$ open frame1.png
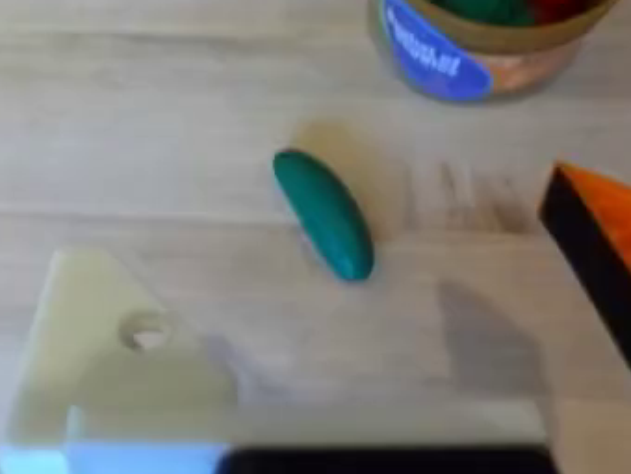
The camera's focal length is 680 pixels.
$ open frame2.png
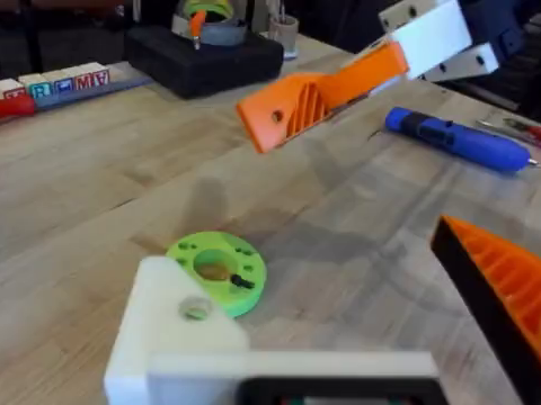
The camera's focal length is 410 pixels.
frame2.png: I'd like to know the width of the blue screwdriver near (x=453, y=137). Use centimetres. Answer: 4.4 cm wide.
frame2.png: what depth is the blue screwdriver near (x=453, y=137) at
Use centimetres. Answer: Estimated at 60.4 cm.
